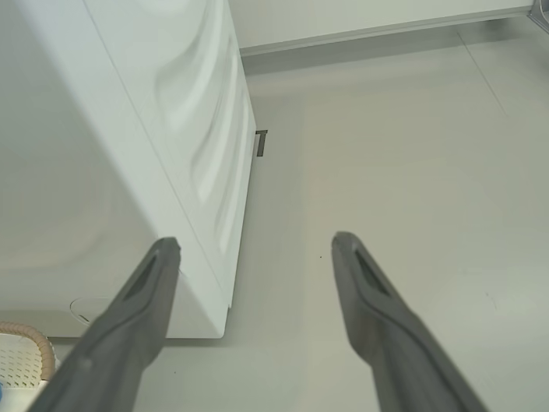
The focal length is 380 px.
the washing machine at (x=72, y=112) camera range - 0.222m
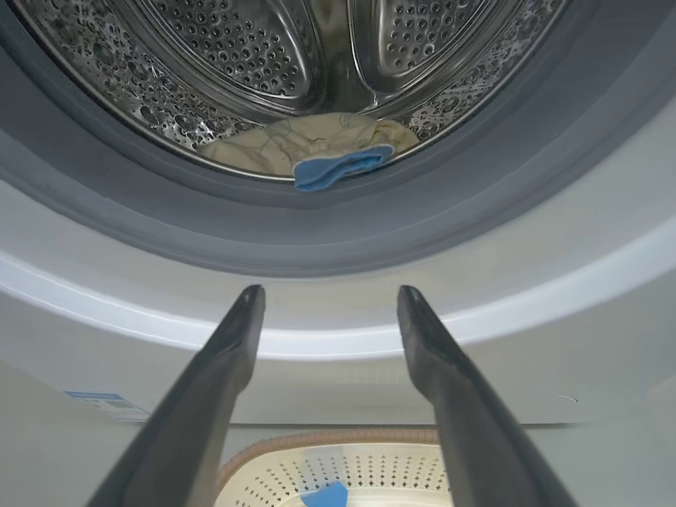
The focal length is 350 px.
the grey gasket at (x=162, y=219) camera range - 0.195m
